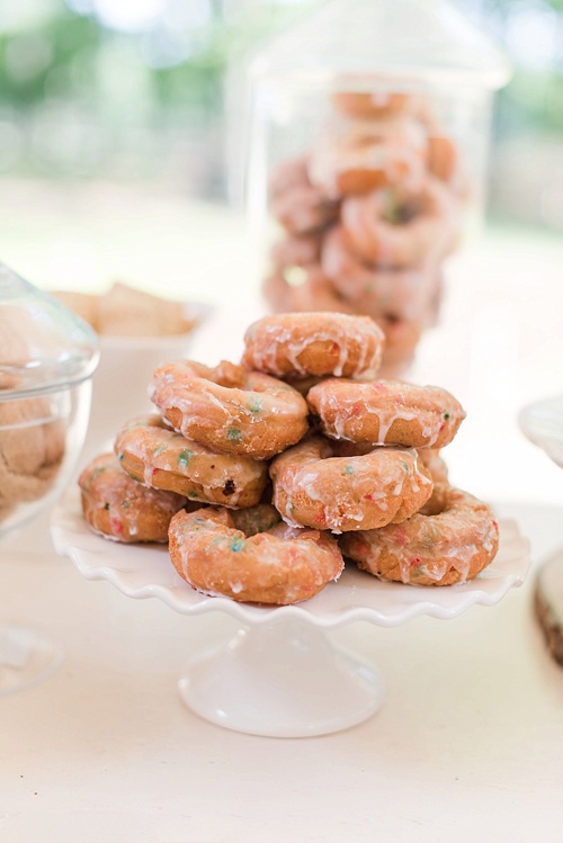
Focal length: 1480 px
The camera is separated from the white cake stand located at (288, 636) by 76 centimetres.
The distance from the cake stand pedestal base located at (280, 683) to the white ceramic plate located at (318, 611) is 8 centimetres.
From the lens, the cake stand pedestal base located at (280, 683) is about 74 centimetres away.
The distance from the glazed donut located at (252, 559) to the spot at (287, 586) is 2 centimetres.
